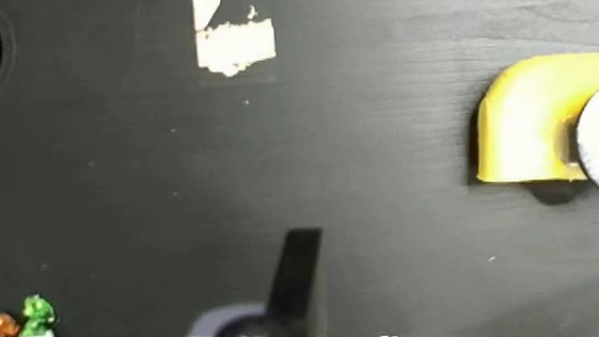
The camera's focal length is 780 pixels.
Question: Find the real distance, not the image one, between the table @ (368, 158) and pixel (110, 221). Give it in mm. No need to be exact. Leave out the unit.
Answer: 169

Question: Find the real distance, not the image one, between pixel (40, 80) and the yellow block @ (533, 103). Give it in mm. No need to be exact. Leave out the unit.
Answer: 308

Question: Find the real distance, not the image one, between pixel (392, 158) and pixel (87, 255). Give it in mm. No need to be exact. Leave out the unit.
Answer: 204

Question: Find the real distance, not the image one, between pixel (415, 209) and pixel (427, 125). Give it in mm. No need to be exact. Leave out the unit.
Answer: 56

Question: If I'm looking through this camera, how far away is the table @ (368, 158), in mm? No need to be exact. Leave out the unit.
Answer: 506

